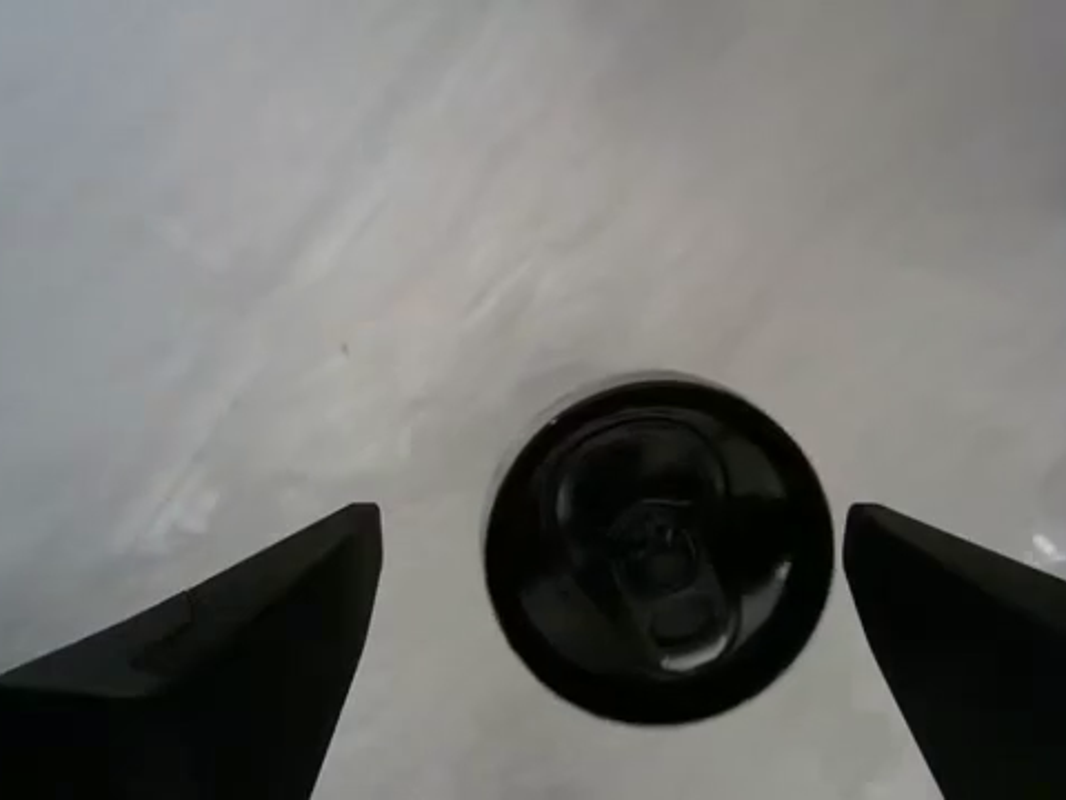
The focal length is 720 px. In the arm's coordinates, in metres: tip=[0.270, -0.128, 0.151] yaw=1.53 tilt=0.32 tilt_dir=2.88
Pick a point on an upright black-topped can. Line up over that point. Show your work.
Upright black-topped can: pixel (658, 552)
Going straight down, the gripper lands at: (606, 529)
Offset right in the picture ≈ 0.007 m
Offset up in the picture ≈ -0.003 m
Picture right, in the arm's axes = (cos(yaw), sin(yaw)) = (cos(1.53), sin(1.53)) = (0.041, 0.999)
Picture up, in the arm's axes = (-sin(yaw), cos(yaw)) = (-0.999, 0.041)
Move = offset right · picture right + offset up · picture up = 0.007 · (0.041, 0.999) + (-0.003) · (-0.999, 0.041) = (0.003, 0.007) m
Goal = tip + move = (0.270, -0.128) + (0.003, 0.007) = (0.273, -0.121) m
Distance to move = √(0.003² + 0.007²) = 0.008 m
Lined up before moving (within 0.02 m)? 0.008 < 0.02, so yes
